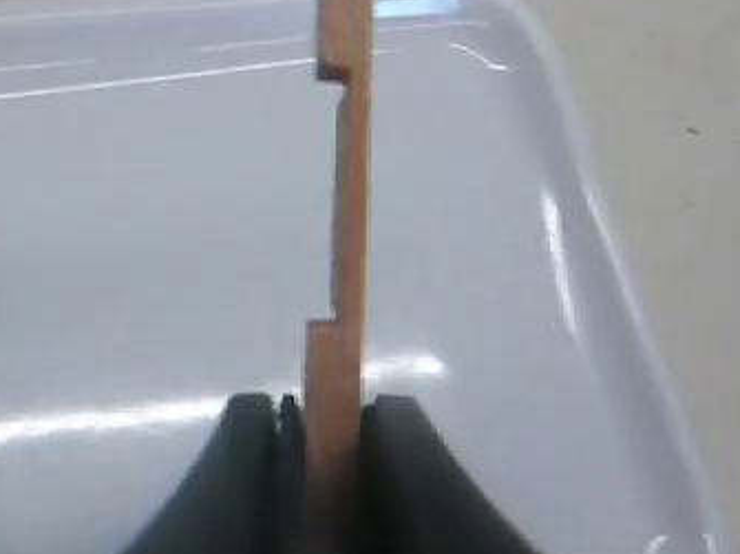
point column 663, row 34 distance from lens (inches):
14
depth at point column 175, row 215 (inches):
10
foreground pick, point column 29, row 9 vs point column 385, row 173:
point column 29, row 9
